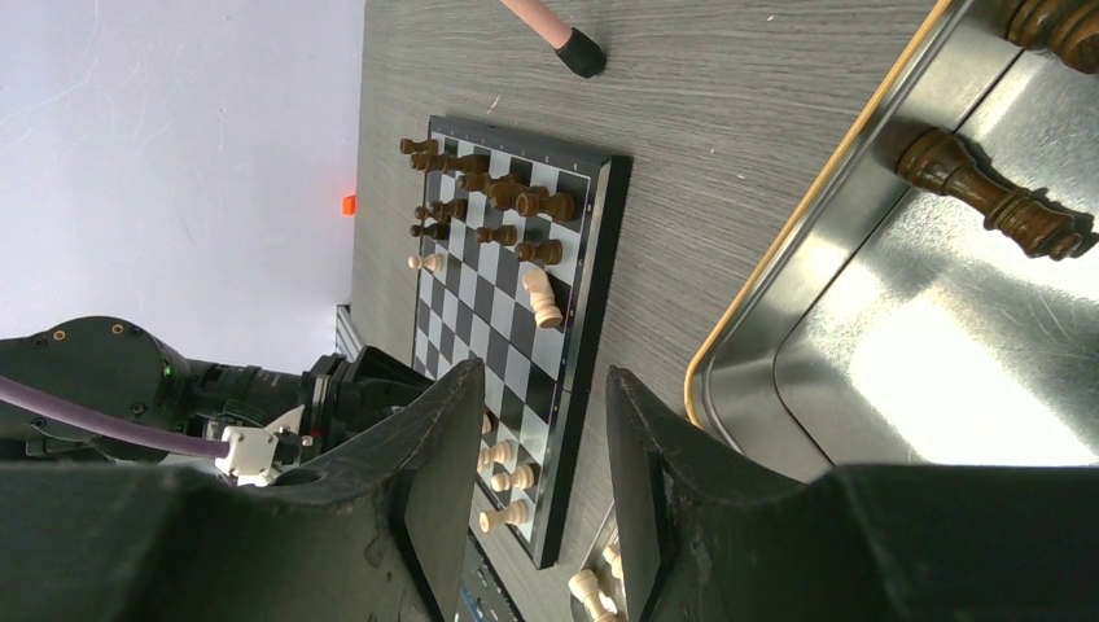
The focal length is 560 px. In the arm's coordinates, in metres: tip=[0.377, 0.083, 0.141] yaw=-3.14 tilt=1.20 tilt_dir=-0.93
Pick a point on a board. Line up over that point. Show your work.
Board: at (474, 316)
Spot straight below the gripper: (813, 351)
Error right in the image ≈ -0.288 m
Error up in the image ≈ 0.002 m
Image right, in the arm's axes = (cos(yaw), sin(yaw)) = (cos(-3.14), sin(-3.14)) = (-1.000, -0.002)
Image up, in the arm's axes = (-sin(yaw), cos(yaw)) = (0.002, -1.000)
Move = error right × image right + error up × image up = -0.288 × (-1.000, -0.002) + 0.002 × (0.002, -1.000) = (0.288, -0.001) m
New position = tip + move = (0.377, 0.083) + (0.288, -0.001) = (0.665, 0.082) m
Distance to move = √(0.288² + (-0.001)²) = 0.288 m
Lined up to begin with (within 0.02 m)? 0.288 ≥ 0.02, so no
